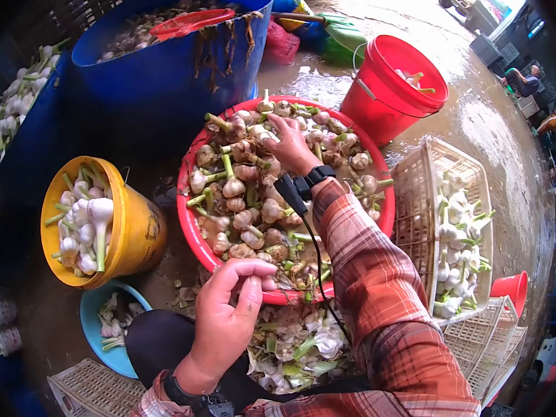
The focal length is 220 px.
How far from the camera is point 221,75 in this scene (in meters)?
0.430

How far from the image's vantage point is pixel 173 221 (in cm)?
68.2

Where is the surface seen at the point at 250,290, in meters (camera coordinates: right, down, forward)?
(-0.028, 0.083, 0.208)

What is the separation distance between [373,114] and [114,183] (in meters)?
0.776

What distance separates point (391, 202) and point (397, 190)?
5.13 inches

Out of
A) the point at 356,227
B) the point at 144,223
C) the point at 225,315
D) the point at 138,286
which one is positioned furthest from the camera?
the point at 138,286

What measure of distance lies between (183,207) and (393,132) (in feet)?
2.528

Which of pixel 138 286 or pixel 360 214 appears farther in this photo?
pixel 138 286

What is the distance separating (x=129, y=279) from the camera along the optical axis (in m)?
0.575

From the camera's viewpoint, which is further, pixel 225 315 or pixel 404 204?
pixel 404 204

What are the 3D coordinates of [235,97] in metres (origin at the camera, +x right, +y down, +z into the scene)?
(-0.128, -0.337, 0.577)

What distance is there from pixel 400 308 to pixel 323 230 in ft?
0.550

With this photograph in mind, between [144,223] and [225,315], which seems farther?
[144,223]

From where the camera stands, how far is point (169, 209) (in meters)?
0.691

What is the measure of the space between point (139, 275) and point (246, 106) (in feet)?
2.149

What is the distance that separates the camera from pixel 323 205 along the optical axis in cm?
31.1

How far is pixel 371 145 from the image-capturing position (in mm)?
616

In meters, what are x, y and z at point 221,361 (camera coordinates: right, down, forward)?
(-0.055, 0.151, 0.167)

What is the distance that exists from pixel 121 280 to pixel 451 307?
1011mm

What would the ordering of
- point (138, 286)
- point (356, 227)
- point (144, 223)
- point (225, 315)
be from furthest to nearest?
point (138, 286) → point (144, 223) → point (356, 227) → point (225, 315)

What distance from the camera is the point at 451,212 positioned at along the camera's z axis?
447 millimetres

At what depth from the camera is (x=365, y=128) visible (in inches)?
29.25

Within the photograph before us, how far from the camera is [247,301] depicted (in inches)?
7.66
